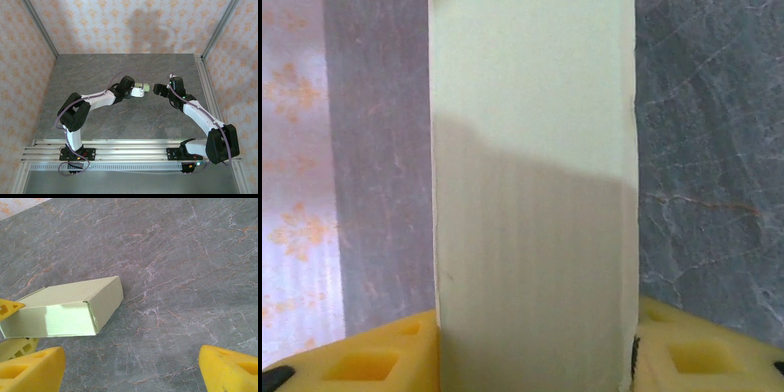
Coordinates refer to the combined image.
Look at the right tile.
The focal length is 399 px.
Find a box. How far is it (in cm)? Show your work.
Pixel: (531, 130)
Edges: (433, 171), (636, 168)
Size in pixels = √((636 − 433)² + (171 − 168)²) = 203 px
True size ≈ 3.9 cm
Distance = focal length × true size / size in pixels = 399 × 3.9 / 203 = 7.7 cm
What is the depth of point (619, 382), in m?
0.073
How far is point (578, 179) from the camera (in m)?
0.074
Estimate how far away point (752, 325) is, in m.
0.136
